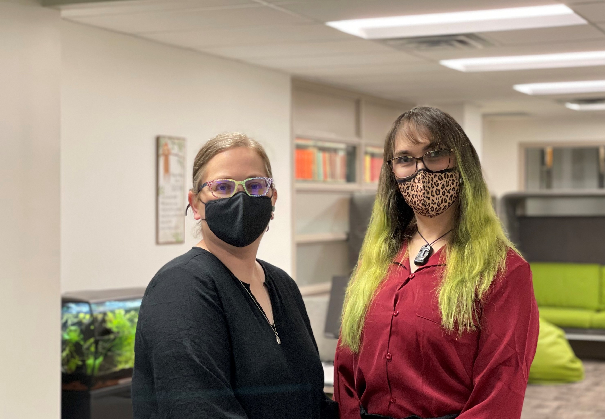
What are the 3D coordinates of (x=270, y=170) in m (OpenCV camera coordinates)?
(-0.08, -0.09, 2.04)

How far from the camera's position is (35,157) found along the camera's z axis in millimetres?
3640

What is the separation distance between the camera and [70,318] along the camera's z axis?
412cm

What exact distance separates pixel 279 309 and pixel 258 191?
280 millimetres

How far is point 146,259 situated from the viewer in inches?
216

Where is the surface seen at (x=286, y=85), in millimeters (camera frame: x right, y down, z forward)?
(-126, -987, 6974)

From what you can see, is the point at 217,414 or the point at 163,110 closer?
the point at 217,414

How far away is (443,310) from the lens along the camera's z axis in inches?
75.1

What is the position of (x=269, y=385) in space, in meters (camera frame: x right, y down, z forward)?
(-0.07, 0.38, 1.85)

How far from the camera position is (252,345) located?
184cm

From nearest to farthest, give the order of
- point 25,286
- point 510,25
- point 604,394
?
point 25,286
point 510,25
point 604,394

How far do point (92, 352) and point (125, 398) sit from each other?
269 millimetres

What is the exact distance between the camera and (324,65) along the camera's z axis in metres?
6.51

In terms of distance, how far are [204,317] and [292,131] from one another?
5358 mm

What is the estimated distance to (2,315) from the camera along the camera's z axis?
3500 mm

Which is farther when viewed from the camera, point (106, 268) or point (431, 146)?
point (106, 268)

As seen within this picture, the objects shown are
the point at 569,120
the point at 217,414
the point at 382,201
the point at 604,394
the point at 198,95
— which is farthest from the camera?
the point at 569,120

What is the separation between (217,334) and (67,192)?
3.32 meters

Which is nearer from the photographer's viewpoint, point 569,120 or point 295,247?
point 295,247

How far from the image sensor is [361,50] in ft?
19.0

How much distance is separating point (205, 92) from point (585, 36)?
8.27 feet

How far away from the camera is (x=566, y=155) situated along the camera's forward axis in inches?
416

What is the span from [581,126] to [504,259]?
8945 mm
